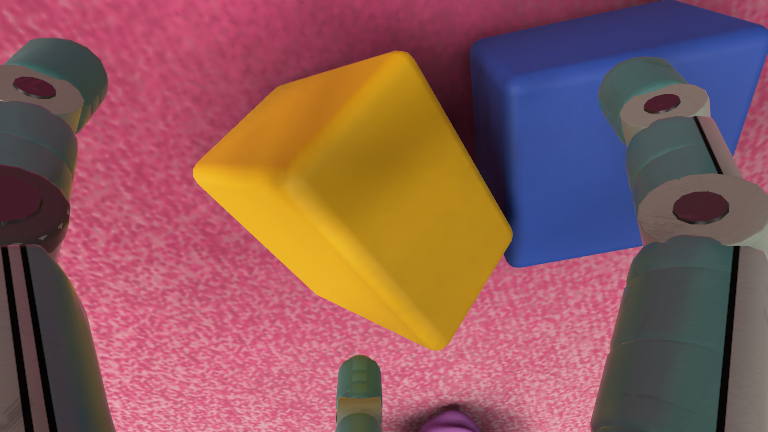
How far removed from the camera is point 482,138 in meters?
0.20

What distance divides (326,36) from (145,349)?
0.819 feet

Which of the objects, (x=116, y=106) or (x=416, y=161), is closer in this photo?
(x=416, y=161)

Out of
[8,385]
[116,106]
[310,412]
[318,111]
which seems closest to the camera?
[8,385]

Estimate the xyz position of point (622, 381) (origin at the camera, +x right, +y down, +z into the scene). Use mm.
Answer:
(31, 22, 56)

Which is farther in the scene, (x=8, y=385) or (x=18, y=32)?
(x=18, y=32)

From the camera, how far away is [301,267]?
17.9cm

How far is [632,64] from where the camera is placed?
0.349 feet

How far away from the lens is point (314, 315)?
289mm

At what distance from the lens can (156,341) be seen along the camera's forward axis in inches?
11.61

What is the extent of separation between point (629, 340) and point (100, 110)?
0.23 m

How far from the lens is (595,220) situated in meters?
0.18

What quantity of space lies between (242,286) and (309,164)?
18.3 cm

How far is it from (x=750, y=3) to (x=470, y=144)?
134 mm

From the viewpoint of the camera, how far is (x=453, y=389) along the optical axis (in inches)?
13.81

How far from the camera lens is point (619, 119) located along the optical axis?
4.01 inches

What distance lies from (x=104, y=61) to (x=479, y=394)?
342 millimetres

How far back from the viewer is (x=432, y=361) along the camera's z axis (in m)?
0.33

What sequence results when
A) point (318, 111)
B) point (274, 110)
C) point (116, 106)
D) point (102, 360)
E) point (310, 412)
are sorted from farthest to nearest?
point (310, 412) → point (102, 360) → point (116, 106) → point (274, 110) → point (318, 111)

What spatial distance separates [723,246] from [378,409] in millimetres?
126

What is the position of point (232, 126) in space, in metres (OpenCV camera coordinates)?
(-0.073, -0.043, 0.207)

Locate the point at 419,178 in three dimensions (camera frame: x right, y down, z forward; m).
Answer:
(0.011, -0.012, 0.134)

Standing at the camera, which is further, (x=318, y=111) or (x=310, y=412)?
(x=310, y=412)
